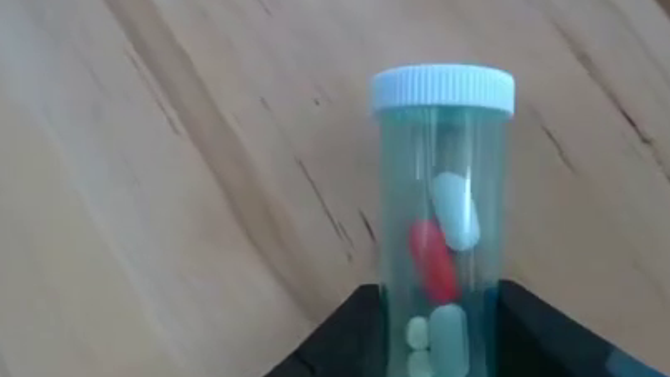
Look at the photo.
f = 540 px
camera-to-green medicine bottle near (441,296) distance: 90 millimetres
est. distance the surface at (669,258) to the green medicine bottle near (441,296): 42 millimetres
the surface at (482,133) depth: 91 millimetres
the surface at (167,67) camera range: 126 millimetres
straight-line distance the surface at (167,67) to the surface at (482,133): 74 millimetres
